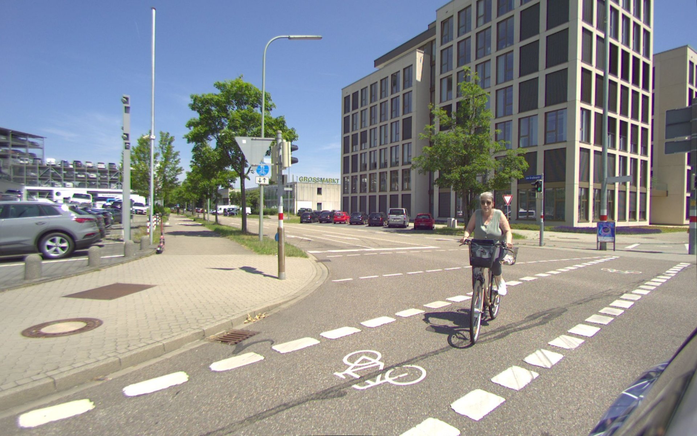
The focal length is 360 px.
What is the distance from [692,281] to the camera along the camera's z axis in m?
8.04

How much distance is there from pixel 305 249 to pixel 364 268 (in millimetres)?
4838

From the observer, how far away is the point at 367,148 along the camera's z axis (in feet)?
194

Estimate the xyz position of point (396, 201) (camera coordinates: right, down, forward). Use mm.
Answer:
(7760, -1826, 53349)

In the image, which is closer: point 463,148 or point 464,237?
point 464,237

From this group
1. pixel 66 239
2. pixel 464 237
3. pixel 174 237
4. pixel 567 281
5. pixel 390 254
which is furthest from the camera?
pixel 174 237

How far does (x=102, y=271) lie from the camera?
7986mm

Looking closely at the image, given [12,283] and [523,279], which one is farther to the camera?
[523,279]

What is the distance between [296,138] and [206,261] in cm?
994

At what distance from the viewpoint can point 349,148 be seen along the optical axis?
63.7m

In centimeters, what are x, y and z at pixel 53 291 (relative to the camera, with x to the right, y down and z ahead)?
(-497, 127, 616)

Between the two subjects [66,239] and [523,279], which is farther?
[66,239]

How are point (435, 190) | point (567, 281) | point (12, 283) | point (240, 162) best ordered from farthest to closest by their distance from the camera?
point (435, 190) > point (240, 162) > point (567, 281) > point (12, 283)

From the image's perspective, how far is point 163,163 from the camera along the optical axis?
25.1 meters

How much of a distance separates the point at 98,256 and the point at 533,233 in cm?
2663

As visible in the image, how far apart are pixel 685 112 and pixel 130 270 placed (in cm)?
2145

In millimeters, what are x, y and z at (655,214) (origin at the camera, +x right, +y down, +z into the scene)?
(43353, 82, 50185)

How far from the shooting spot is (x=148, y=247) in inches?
490

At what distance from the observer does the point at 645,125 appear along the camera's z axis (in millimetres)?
40149

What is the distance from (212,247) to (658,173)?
61099mm

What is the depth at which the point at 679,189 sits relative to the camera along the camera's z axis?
48053mm

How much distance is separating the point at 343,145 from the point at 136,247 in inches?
2176

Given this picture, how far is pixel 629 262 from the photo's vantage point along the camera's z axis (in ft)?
37.4
